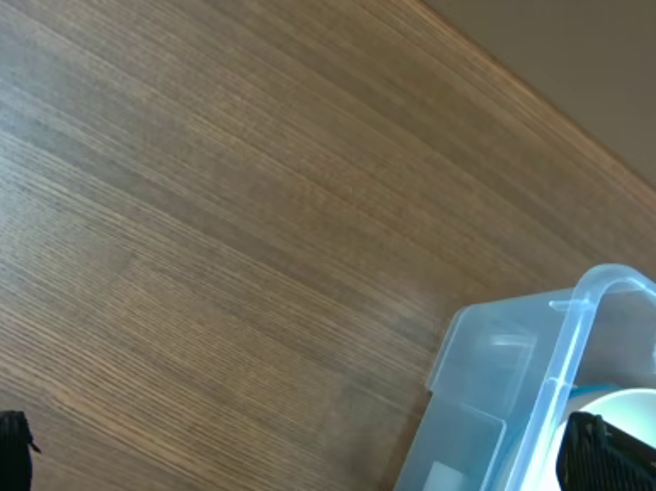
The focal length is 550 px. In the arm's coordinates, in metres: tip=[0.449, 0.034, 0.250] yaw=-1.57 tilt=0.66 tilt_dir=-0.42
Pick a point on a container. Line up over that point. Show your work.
Container: pixel (609, 333)
Where the gripper would land: (167, 353)
Error right in the image ≈ 0.256 m
Error up in the image ≈ 0.015 m
Image right, in the arm's axes = (cos(yaw), sin(yaw)) = (cos(-1.57), sin(-1.57)) = (0.001, -1.000)
Image up, in the arm's axes = (-sin(yaw), cos(yaw)) = (1.000, 0.001)
Move = error right × image right + error up × image up = 0.256 × (0.001, -1.000) + 0.015 × (1.000, 0.001) = (0.015, -0.256) m
Goal = tip + move = (0.449, 0.034) + (0.015, -0.256) = (0.464, -0.222) m
Length of the move = √(0.015² + (-0.256)²) = 0.256 m
Lined up before the move (within 0.02 m)? 0.256 ≥ 0.02, so no
